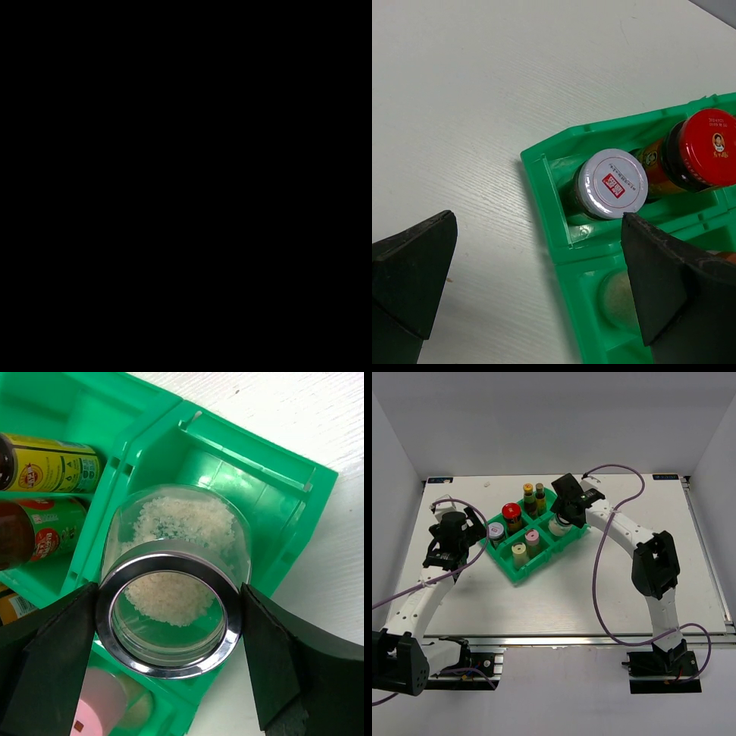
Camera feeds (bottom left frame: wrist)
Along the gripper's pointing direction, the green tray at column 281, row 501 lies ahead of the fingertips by 10.0 centimeters.
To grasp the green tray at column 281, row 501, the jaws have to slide right.
